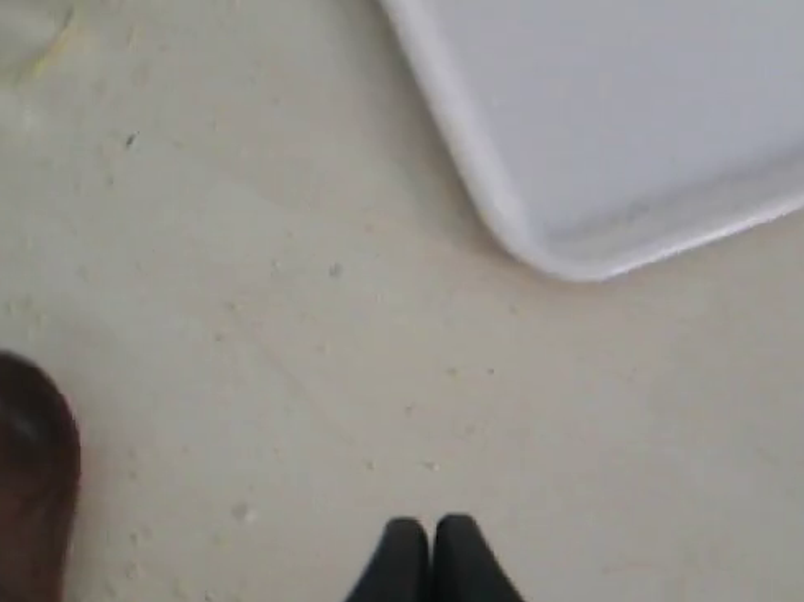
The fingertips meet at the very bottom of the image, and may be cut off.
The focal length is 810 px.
* **range to the empty white tray at (671, 115) from gripper tips:** 9 inches
* **the wooden spoon at (4, 476) left-right relation to gripper:** left
* **the wooden spoon at (4, 476) camera distance:** 8 inches
